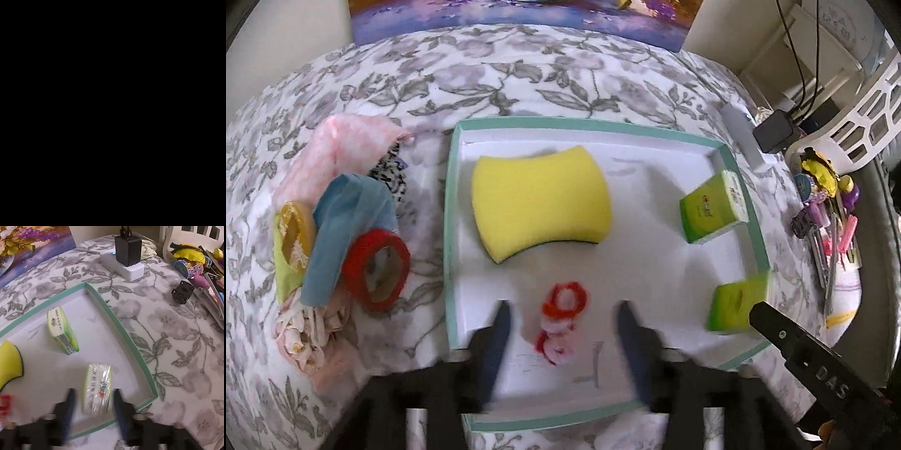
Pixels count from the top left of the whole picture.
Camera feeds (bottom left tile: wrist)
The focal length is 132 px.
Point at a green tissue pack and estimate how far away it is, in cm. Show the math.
Location: (98, 390)
Opposite edges: (95, 415), (100, 363)
Size in the image = sqrt((100 - 95)^2 + (415 - 363)^2) = 52 px
Physical size: about 5.1 cm
Depth = focal length * physical size / size in the image = 132 * 5.1 / 52 = 12.9 cm
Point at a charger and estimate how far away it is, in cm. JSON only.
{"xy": [128, 255], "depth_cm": 19.3}
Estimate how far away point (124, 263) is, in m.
0.221
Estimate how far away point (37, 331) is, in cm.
23.9
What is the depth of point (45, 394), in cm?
19.7
